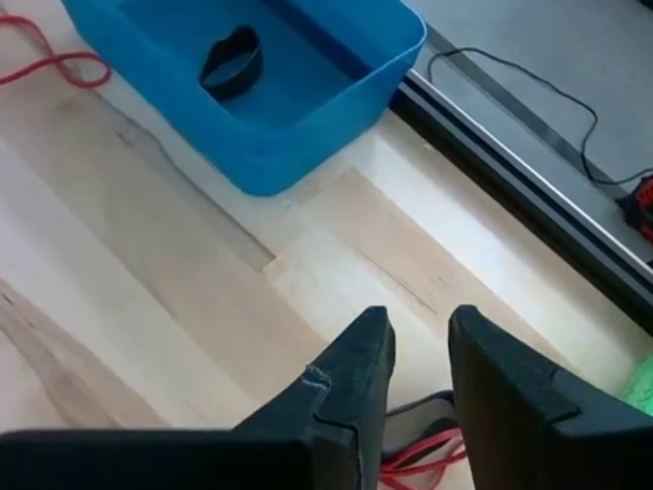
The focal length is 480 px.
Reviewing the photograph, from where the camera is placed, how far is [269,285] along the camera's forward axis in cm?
24.7

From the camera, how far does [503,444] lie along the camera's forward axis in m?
0.07

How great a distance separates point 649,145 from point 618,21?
665 millimetres

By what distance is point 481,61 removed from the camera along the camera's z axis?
1.61m

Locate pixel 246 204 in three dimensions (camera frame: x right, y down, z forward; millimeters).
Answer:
(-42, -22, 266)

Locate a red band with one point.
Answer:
(426,443)

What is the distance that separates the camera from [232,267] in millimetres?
249

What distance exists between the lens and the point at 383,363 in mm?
82

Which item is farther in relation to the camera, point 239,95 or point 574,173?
point 574,173

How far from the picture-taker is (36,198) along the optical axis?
0.825 ft

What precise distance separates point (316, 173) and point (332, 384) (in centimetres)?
22.1

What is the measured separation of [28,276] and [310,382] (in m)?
0.21

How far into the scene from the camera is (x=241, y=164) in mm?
242

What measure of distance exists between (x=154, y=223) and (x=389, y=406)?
5.85 inches

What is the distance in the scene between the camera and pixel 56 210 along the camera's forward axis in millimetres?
250

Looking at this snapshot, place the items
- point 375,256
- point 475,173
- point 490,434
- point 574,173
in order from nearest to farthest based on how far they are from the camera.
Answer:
point 490,434, point 375,256, point 475,173, point 574,173

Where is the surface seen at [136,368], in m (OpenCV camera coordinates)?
(-0.083, 0.054, 0.221)

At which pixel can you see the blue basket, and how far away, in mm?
(266, 76), 307 mm

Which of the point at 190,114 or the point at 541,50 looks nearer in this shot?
the point at 190,114
